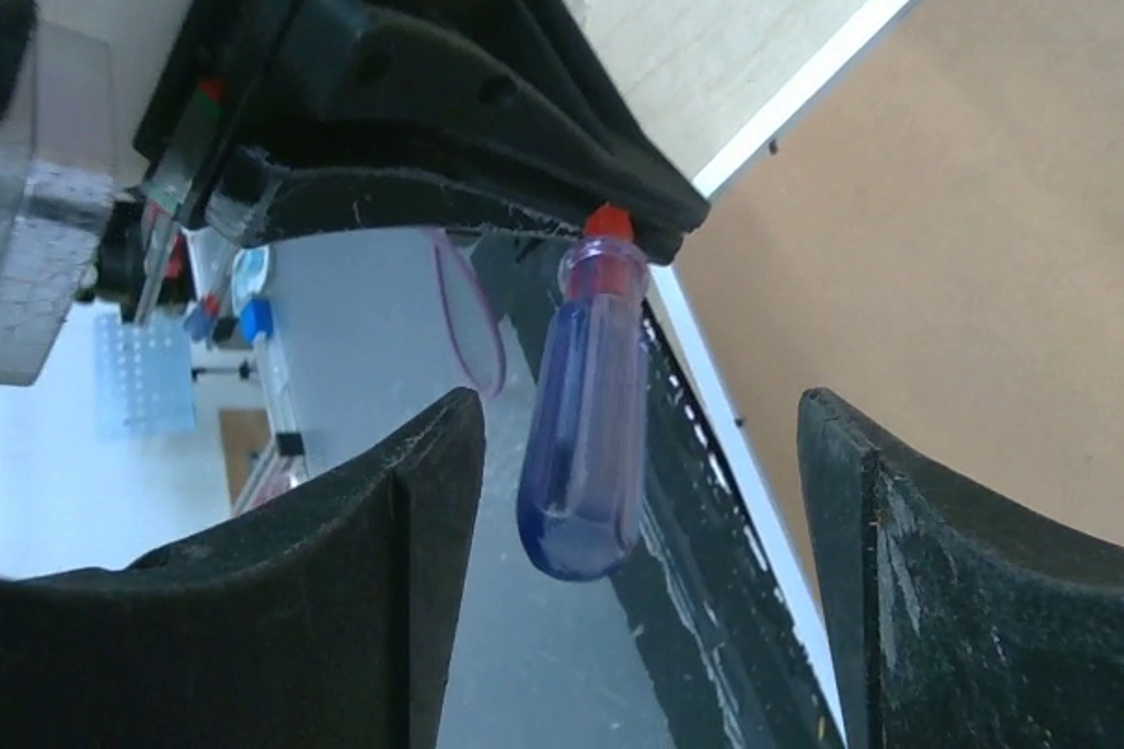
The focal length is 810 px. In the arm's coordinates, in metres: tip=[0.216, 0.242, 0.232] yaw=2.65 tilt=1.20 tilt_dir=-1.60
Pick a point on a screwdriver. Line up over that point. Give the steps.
Screwdriver: pixel (584, 471)
Where the gripper would land: (641, 398)
Offset right in the image ≈ 0.010 m (as if seen from straight overhead; perspective puts the point's pixel left of the landing spot)
Offset up in the image ≈ -0.010 m
Image right, in the arm's axes = (cos(yaw), sin(yaw)) = (cos(2.65), sin(2.65)) = (-0.882, 0.472)
Image up, in the arm's axes = (-sin(yaw), cos(yaw)) = (-0.472, -0.882)
Move = offset right × image right + offset up × image up = 0.010 × (-0.882, 0.472) + (-0.010) × (-0.472, -0.882) = (-0.004, 0.014) m
Goal = tip + move = (0.216, 0.242) + (-0.004, 0.014) = (0.212, 0.256) m
Distance to move = √((-0.004)² + 0.014²) = 0.015 m
Lined up already (within 0.02 m)? 0.015 < 0.02, so yes
